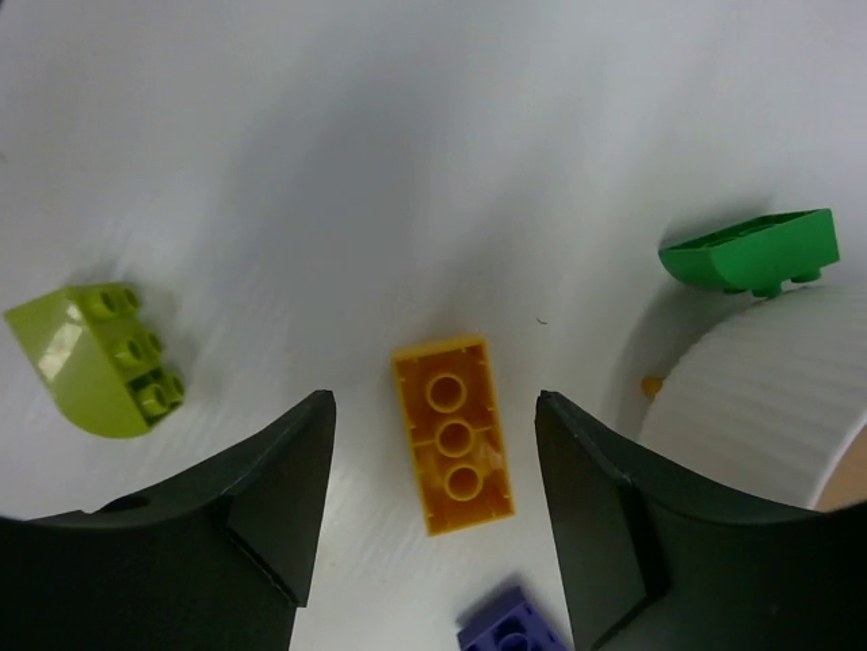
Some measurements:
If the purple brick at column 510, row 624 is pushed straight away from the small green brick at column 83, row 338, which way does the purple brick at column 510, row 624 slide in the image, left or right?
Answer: Right
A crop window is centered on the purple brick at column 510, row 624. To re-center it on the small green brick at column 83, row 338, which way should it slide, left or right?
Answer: Left
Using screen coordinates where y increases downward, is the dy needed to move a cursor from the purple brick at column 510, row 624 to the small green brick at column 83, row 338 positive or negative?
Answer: Negative
